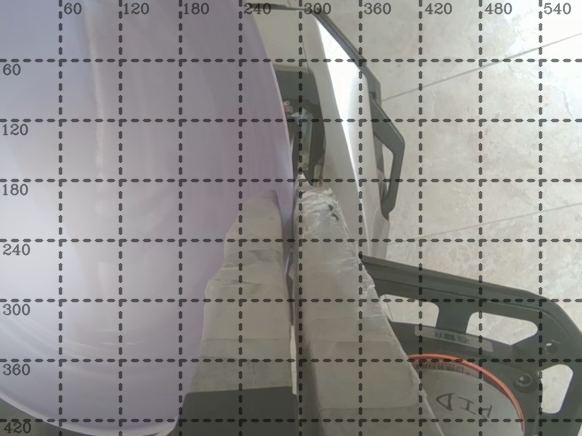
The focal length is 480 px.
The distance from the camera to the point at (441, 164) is 1077mm.
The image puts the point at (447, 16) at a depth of 960mm.
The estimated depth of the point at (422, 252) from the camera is 1168mm.
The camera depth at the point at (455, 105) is 1020mm.
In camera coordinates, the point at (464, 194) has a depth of 1089mm.
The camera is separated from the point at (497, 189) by 1067mm.
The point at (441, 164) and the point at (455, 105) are 129mm apart.
